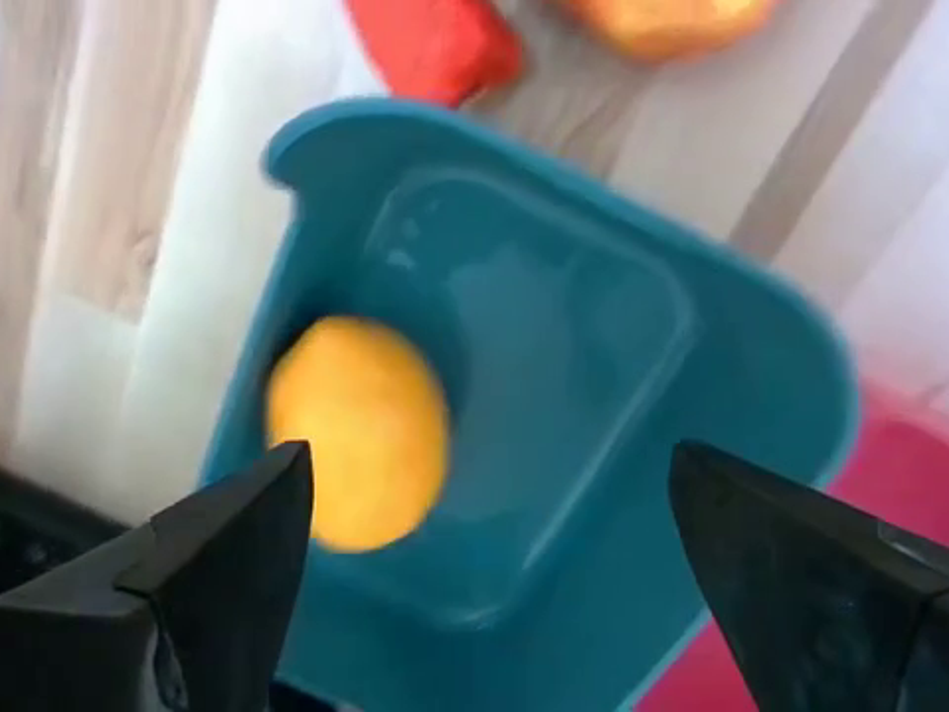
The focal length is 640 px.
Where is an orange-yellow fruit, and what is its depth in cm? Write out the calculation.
Location: (356, 434)
Endpoints: (307, 327), (413, 529)
Size in the image = sqrt((413 - 307)**2 + (529 - 327)**2) = 228 px
Actual size ~ 7.2 cm
Depth = focal length * actual size / size in the image = 640 * 7.2 / 228 = 20.2 cm
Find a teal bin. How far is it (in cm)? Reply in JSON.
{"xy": [746, 376], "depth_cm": 18.0}
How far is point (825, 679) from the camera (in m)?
0.07
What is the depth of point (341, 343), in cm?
19.0
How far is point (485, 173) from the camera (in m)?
0.20
